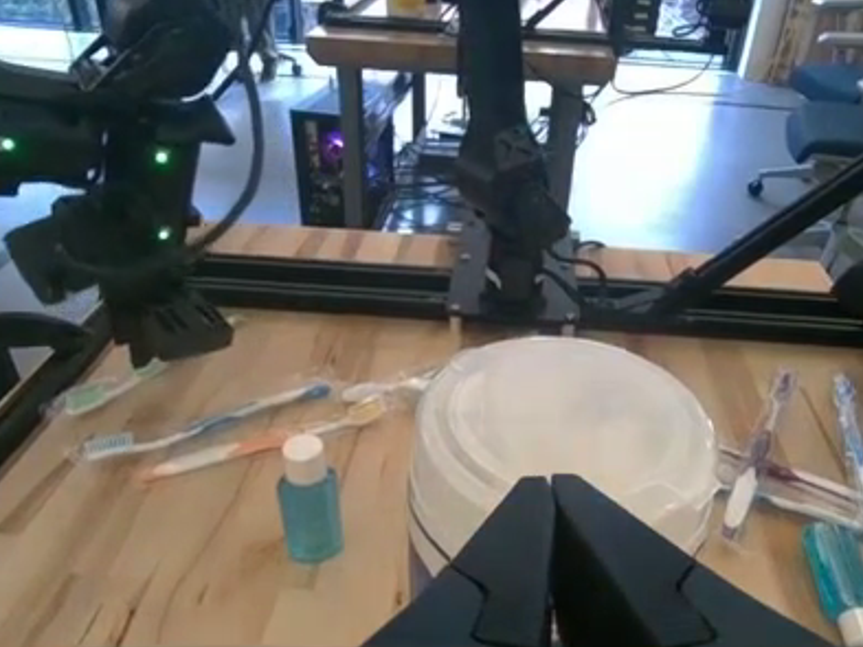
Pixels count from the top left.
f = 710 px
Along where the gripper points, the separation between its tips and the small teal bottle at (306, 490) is 26.4 cm.
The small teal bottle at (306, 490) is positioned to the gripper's left.
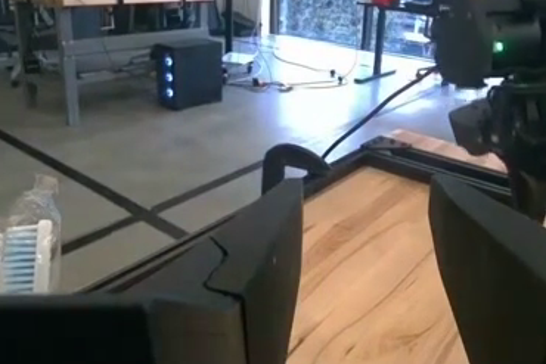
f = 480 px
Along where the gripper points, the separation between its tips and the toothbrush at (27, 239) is 6.0 cm.
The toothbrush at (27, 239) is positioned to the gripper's left.
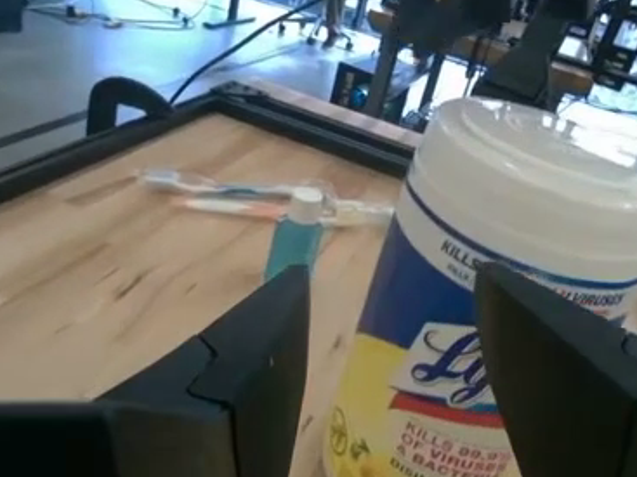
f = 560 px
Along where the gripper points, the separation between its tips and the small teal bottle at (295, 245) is 27.5 cm.
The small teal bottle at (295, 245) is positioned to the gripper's left.
